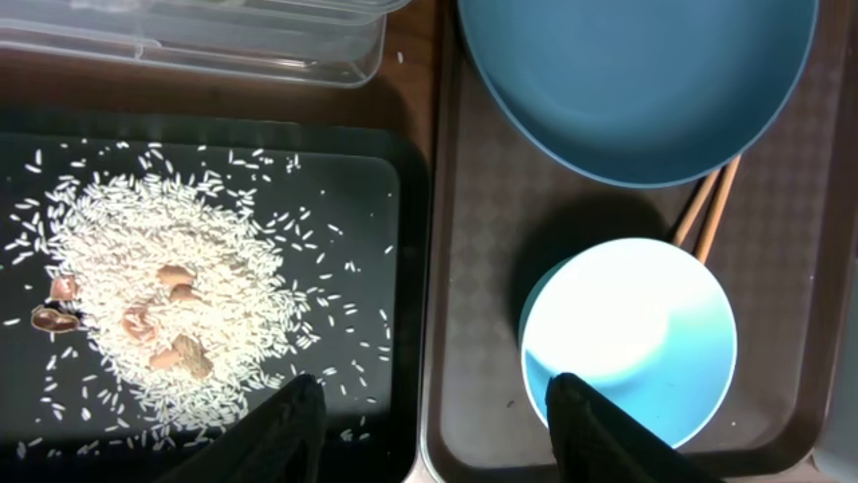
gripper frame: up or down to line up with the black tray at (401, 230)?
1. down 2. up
1

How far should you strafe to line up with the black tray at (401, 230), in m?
Left 0.017 m.

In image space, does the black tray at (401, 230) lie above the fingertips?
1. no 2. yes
2

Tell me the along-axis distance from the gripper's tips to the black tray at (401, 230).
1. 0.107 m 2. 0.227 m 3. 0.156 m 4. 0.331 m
3

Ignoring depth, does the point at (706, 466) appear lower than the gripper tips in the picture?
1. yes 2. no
1

